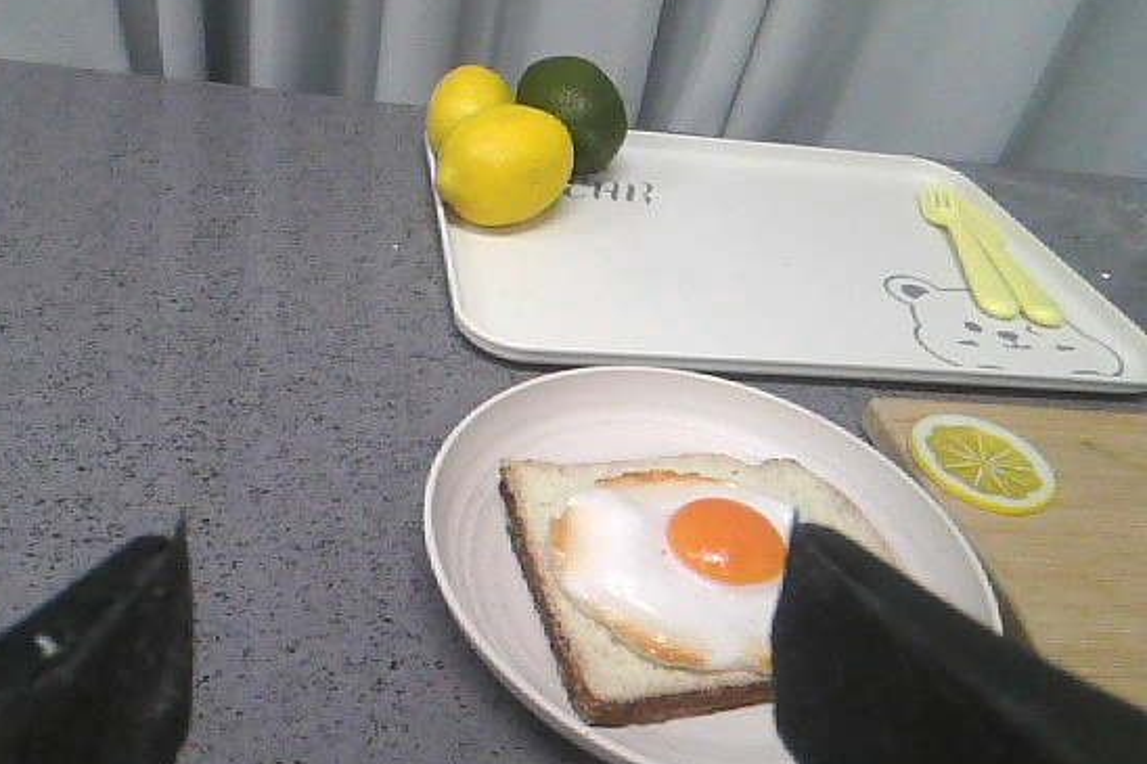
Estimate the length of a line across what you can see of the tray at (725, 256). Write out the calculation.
Actual size ≈ 37.5 cm
Opposite edges: (442, 239), (1073, 273)
Apparent size = sqrt((1073 - 442)^2 + (273 - 239)^2) = 632 px
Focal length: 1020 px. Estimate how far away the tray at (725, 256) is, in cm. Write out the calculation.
Distance = focal length * actual size / apparent size = 1020 * 37.5 / 632 = 60.5 cm
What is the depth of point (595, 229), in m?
0.593
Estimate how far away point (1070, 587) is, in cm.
38.5
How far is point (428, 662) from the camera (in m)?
0.330
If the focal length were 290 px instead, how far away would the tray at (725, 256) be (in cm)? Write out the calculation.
Distance = focal length * actual size / apparent size = 290 * 37.5 / 632 = 17.2 cm
